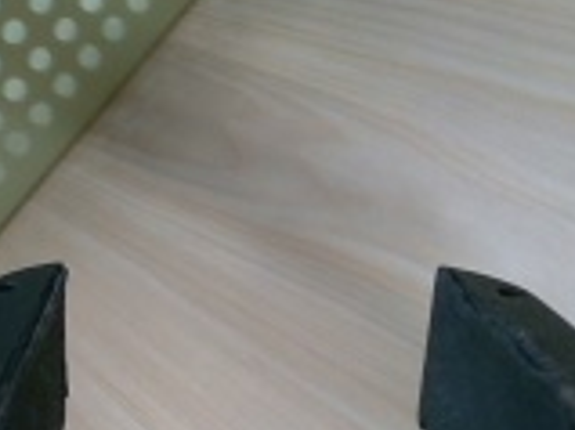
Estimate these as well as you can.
**Question:** how far is it the spot at pixel (475,77) to the spot at pixel (540,236)
I need it in m.
**Answer:** 0.060

**Question:** Quick one: the spot at pixel (356,139) nearer the lens than the spot at pixel (312,359)? (yes/no)
**Answer:** no

**Question:** Is it the case that the spot at pixel (475,77) is closer to the camera than the spot at pixel (540,236)? (yes/no)
**Answer:** no

